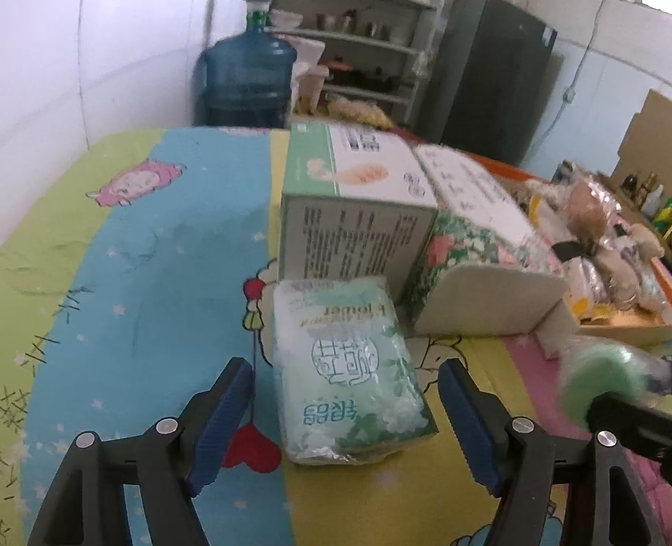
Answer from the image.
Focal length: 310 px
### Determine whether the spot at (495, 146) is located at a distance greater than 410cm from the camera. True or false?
false

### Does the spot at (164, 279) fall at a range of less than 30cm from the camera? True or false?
true

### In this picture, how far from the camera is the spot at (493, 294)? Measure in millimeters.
around 132mm

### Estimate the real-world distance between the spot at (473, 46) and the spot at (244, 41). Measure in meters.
around 1.379m

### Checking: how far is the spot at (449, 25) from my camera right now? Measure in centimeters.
around 150.3cm

